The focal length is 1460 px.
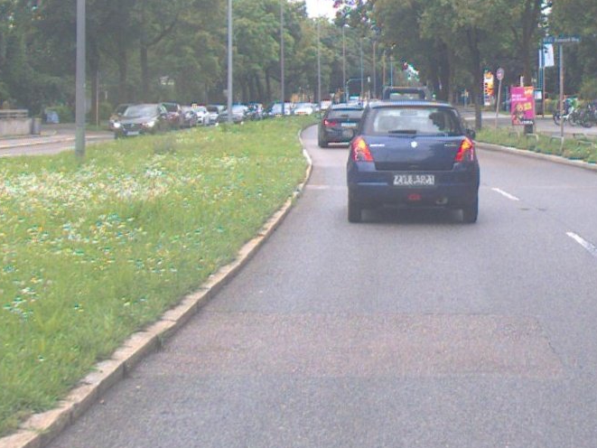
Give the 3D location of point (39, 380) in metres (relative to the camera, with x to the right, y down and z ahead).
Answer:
(-1.22, 0.70, 7.20)

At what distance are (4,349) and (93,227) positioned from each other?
7.06 meters

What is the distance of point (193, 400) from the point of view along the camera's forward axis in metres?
7.71

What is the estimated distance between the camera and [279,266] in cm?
1423

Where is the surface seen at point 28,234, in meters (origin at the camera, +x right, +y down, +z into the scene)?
(-2.54, 0.08, 14.21)

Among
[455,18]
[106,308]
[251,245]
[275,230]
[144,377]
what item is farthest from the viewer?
[455,18]

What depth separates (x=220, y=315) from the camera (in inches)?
426

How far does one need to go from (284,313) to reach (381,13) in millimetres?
69498

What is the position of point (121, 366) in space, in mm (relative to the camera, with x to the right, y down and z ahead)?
(-951, 728, 8142)

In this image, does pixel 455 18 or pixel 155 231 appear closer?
pixel 155 231

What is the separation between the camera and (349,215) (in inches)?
766

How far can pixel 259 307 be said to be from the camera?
36.2 ft

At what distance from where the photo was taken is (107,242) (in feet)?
43.8

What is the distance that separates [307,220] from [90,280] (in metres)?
9.00

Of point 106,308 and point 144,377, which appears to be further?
point 106,308

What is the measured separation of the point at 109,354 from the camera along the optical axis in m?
8.17

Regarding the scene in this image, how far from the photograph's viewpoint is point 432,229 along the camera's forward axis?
17400 millimetres

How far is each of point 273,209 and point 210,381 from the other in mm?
9753

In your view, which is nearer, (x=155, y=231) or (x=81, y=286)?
(x=81, y=286)

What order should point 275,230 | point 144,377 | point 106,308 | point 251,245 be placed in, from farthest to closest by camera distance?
point 275,230
point 251,245
point 106,308
point 144,377

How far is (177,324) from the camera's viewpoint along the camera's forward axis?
9705mm

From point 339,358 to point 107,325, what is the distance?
138 centimetres

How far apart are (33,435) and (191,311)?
390 centimetres
